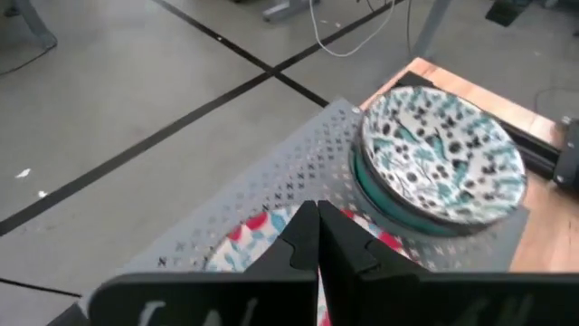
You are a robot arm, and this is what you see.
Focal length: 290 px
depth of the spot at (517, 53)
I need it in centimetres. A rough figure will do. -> 255 centimetres from the camera.
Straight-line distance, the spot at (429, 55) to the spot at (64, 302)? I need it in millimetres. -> Straight line: 2749 millimetres.
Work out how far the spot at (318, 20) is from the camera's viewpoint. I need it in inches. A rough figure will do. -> Its depth is about 101 inches.
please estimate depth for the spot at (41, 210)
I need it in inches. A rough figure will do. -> 50 inches from the camera.
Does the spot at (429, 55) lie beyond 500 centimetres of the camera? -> no
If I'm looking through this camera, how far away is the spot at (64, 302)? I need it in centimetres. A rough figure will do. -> Roughly 106 centimetres from the viewpoint.
